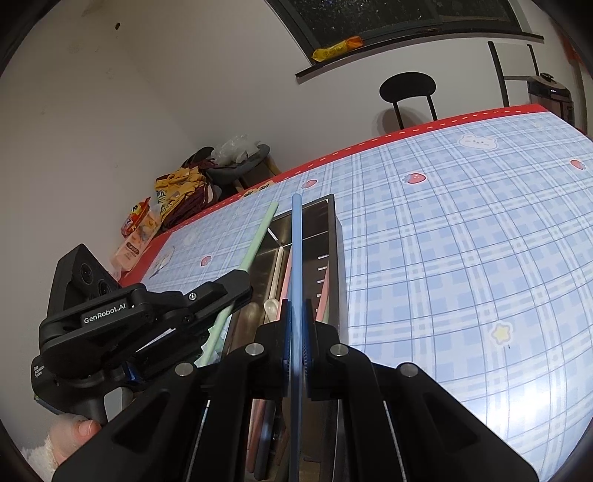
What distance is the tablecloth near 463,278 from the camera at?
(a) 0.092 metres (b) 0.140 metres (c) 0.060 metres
b
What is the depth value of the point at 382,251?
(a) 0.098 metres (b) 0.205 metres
b
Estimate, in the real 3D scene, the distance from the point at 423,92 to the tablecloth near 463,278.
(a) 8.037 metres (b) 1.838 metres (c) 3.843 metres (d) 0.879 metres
d
